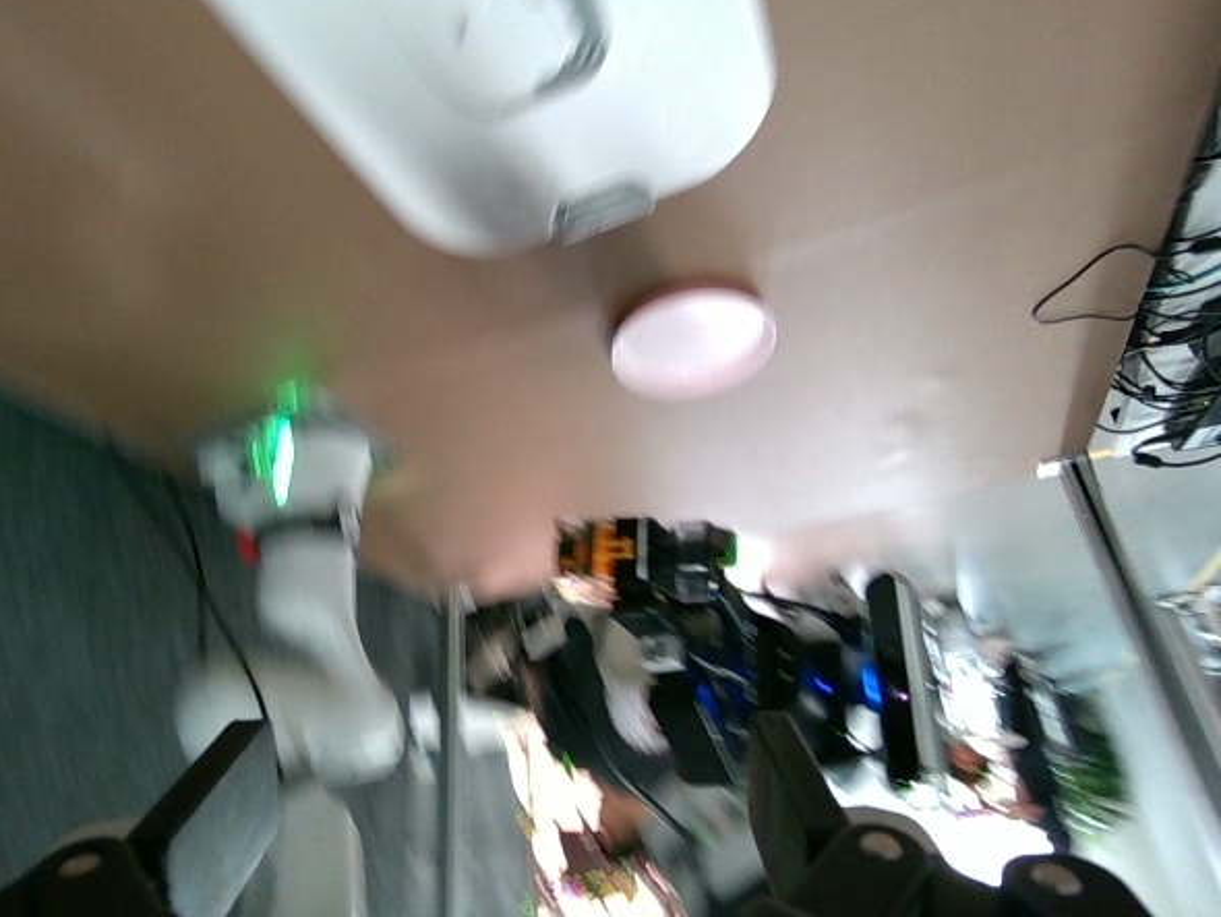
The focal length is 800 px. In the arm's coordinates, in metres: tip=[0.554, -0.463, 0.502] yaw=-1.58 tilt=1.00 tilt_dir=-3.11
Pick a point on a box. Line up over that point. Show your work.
Box: at (497, 69)
Going straight down, the gripper lands: above the picture
Gap right in the picture ≈ 0.001 m
Gap up in the picture ≈ -0.112 m
Picture right, in the arm's axes = (cos(yaw), sin(yaw)) = (cos(-1.58), sin(-1.58)) = (-0.009, -1.000)
Picture up, in the arm's axes = (-sin(yaw), cos(yaw)) = (1.000, -0.009)
Move = gap right × picture right + gap up × picture up = 0.001 × (-0.009, -1.000) + (-0.112) × (1.000, -0.009) = (-0.112, 0.000) m
Target = tip + move = (0.554, -0.463) + (-0.112, 0.000) = (0.442, -0.463) m
Length of the move = √((-0.112)² + 0.000²) = 0.112 m
Lined up before the move (within 0.02 m)? 0.112 ≥ 0.02, so no
